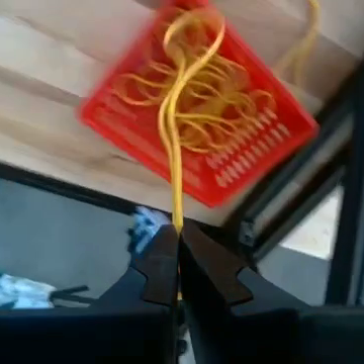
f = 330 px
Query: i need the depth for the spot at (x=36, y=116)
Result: around 0.280 metres
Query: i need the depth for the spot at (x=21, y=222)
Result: around 1.467 metres
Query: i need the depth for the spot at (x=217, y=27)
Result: around 0.229 metres
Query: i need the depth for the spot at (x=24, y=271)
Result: around 1.683 metres
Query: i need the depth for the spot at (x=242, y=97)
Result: around 0.289 metres
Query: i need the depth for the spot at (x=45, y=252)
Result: around 1.617 metres
